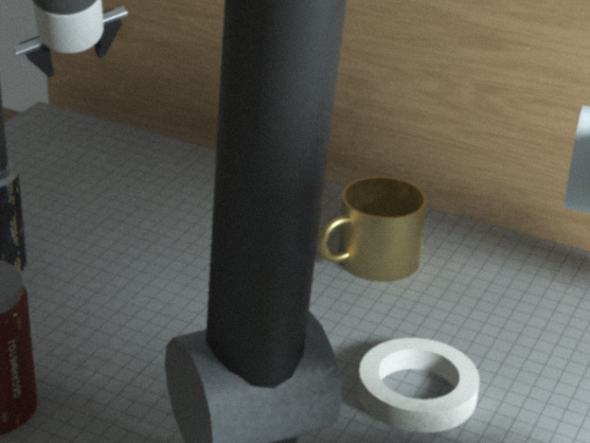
proximity winner the mug near x=376, y=236 vs pixel x=51, y=410:
pixel x=51, y=410
pixel x=325, y=43 depth:
0.8m
distance camera to pixel x=147, y=81:
1.6m
pixel x=180, y=367 depth:
1.0m
lens-to-pixel x=342, y=399 distance:
1.2m
pixel x=550, y=295 camera distance:
1.3m
pixel x=398, y=293 camera depth:
1.3m
